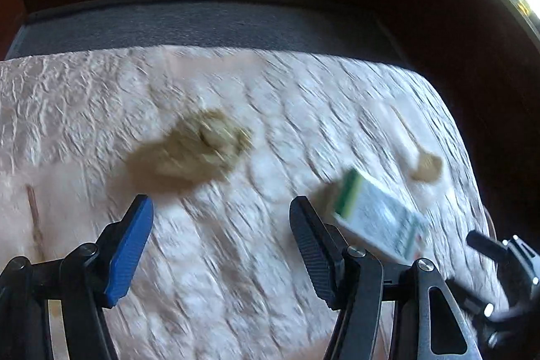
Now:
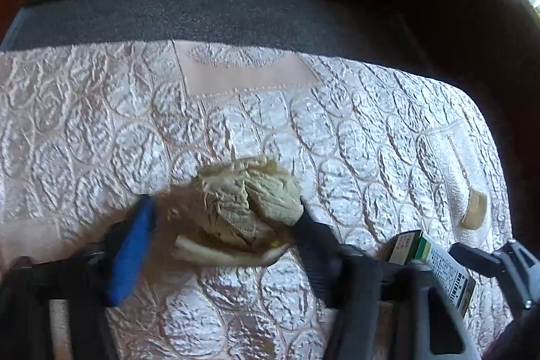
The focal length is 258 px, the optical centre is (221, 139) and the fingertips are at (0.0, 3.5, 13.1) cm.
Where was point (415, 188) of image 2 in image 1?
[356, 143]
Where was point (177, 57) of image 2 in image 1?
[165, 55]
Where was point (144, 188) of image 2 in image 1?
[145, 138]
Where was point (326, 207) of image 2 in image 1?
[275, 152]
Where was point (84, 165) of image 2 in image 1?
[103, 124]
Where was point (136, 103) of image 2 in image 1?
[138, 85]
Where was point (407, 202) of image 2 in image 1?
[349, 154]
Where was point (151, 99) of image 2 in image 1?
[148, 82]
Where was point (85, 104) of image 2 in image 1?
[102, 86]
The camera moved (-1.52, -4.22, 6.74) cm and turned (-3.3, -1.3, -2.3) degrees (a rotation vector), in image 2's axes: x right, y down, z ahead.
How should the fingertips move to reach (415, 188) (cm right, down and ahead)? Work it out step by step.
Same point in image 1: (356, 143)
Lens distortion: too large to triangulate
Depth ≈ 15.6 cm
Right of the camera ≈ 15.1 cm
Down from the camera ≈ 3.8 cm
Offset = (right, down, depth) − fingertips = (15.1, 3.8, 15.6) − (0.0, 3.5, 13.1) = (15.1, 0.3, 2.5) cm
Would closing now pinch that exact spot? no
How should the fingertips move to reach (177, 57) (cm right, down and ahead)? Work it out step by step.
Same point in image 1: (165, 55)
Lens distortion: too large to triangulate
Depth ≈ 17.0 cm
Right of the camera ≈ -3.1 cm
Down from the camera ≈ -5.7 cm
Offset = (right, down, depth) − fingertips = (-3.1, -5.7, 17.0) − (0.0, 3.5, 13.1) = (-3.1, -9.2, 3.9) cm
Would closing now pinch that exact spot? no
